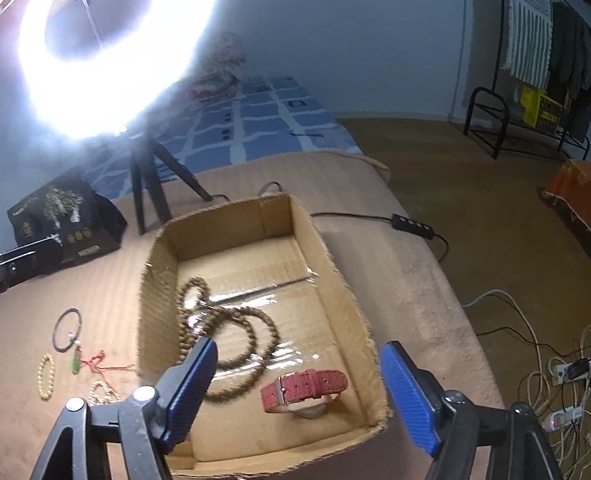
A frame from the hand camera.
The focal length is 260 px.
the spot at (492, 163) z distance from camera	113.3 cm.
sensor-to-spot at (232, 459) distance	15.6 cm.
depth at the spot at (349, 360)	20.7 cm.
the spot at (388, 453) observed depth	15.5 cm.
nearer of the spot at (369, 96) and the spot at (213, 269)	The spot at (213, 269).
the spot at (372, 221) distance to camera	35.4 cm.
